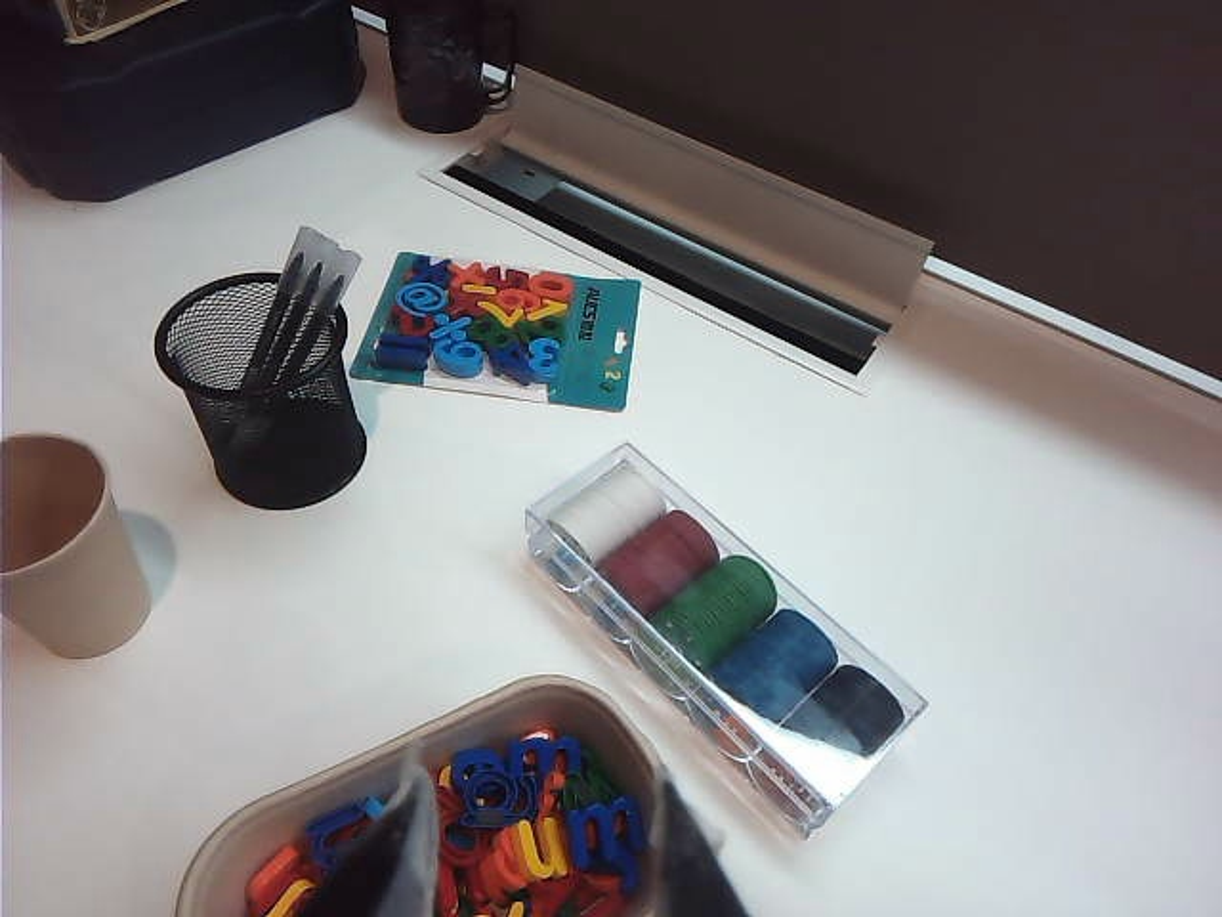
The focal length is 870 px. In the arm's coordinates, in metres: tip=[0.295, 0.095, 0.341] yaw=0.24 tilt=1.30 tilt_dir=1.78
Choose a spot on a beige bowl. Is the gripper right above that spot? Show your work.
Beige bowl: at (230, 853)
Spot straight below the gripper: below the image
Error right in the image ≈ -0.118 m
Error up in the image ≈ 0.077 m
Image right, in the arm's axes = (cos(yaw), sin(yaw)) = (cos(0.24), sin(0.24)) = (0.971, 0.238)
Image up, in the arm's axes = (-sin(yaw), cos(yaw)) = (-0.238, 0.971)
Move = error right * image right + error up * image up = -0.118 * (0.971, 0.238) + 0.077 * (-0.238, 0.971) = (-0.133, 0.047) m
Target = tip + move = (0.295, 0.095) + (-0.133, 0.047) = (0.162, 0.142) m
Distance to move = sqrt((-0.133)^2 + 0.047^2) = 0.141 m
Lined up (within 0.02 m)? 0.141 >= 0.02, so no
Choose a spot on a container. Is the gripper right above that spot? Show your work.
Container: at (268, 398)
Spot straight below the gripper: below the image
Error right in the image ≈ -0.147 m
Error up in the image ≈ 0.266 m
Image right, in the arm's axes = (cos(yaw), sin(yaw)) = (cos(0.24), sin(0.24)) = (0.971, 0.238)
Image up, in the arm's axes = (-sin(yaw), cos(yaw)) = (-0.238, 0.971)
Move = error right * image right + error up * image up = -0.147 * (0.971, 0.238) + 0.266 * (-0.238, 0.971) = (-0.206, 0.223) m
Target = tip + move = (0.295, 0.095) + (-0.206, 0.223) = (0.089, 0.318) m
Distance to move = sqrt((-0.206)^2 + 0.223^2) = 0.304 m
Lined up (within 0.02 m)? 0.304 >= 0.02, so no
